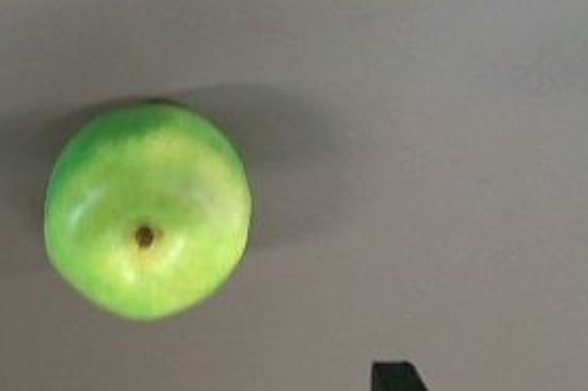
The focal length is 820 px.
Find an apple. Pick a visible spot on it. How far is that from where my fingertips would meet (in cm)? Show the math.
Where the fingertips would meet: at (130, 379), depth ~ 16.4 cm
Apple: at (149, 189), depth ~ 29.8 cm
Ahead = object depth - fingertip depth = 29.8 - 16.4 = 13.4 cm
Right of the fingertips ~ -0.2 cm
Down from the fingertips ~ -2.1 cm
Total distance = sqrt(ahead**2 + right**2 + down**2) = sqrt(13.4**2 + (-0.2)**2 + (-2.1)**2) = 13.6 cm
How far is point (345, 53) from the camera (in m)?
0.339
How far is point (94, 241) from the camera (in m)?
0.300
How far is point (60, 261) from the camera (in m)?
0.308
